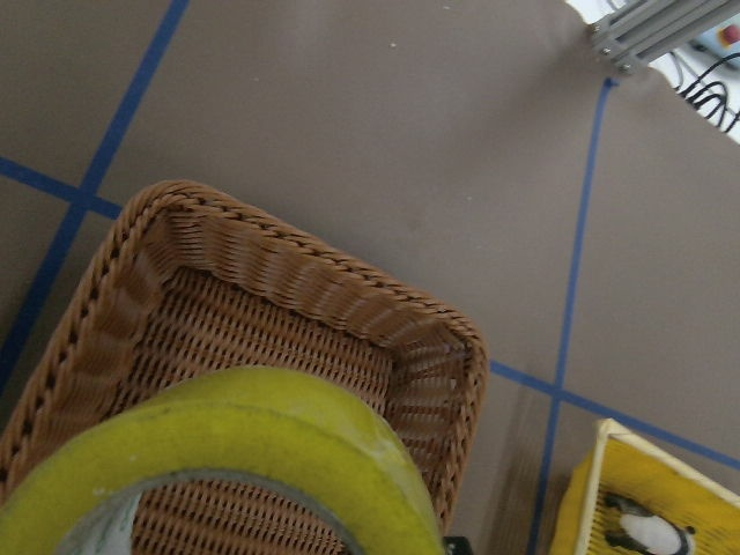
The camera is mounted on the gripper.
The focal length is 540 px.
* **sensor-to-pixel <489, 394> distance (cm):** 45
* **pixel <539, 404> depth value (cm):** 47
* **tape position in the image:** <231, 450>
